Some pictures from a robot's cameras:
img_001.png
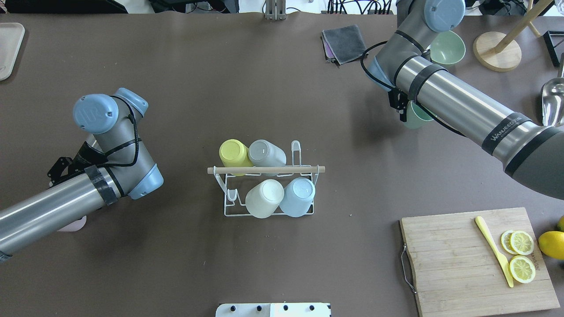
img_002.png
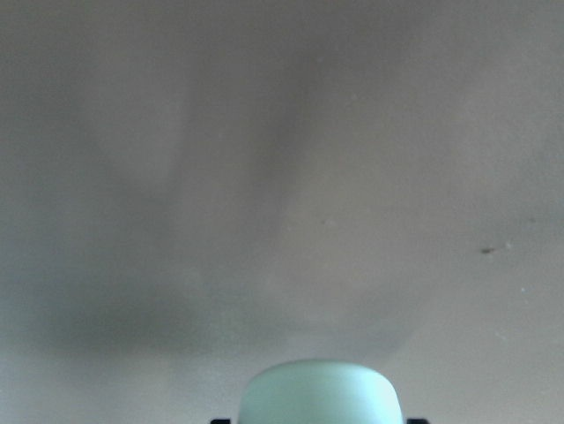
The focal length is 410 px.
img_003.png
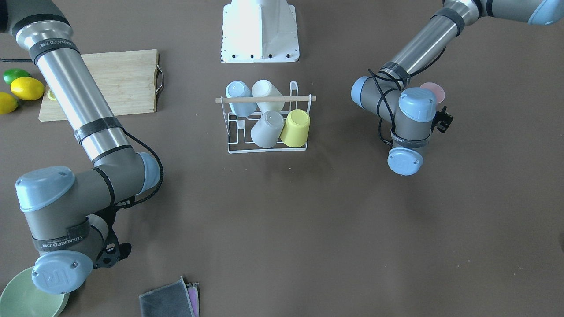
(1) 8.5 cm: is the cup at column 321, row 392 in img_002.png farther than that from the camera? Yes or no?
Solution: yes
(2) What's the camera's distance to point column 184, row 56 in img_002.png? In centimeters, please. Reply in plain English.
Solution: Somewhere near 9.5 cm.
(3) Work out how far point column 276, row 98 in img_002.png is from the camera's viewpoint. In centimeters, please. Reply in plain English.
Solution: Maybe 10.2 cm.
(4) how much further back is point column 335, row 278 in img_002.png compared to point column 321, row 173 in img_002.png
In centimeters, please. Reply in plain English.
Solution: Point column 335, row 278 in img_002.png sits 3.4 cm further back.
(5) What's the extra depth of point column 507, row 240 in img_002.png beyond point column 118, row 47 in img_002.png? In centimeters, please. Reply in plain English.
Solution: It's 4.0 cm farther away.
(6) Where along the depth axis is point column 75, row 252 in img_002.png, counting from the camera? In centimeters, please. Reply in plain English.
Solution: 14.6 cm from the camera.
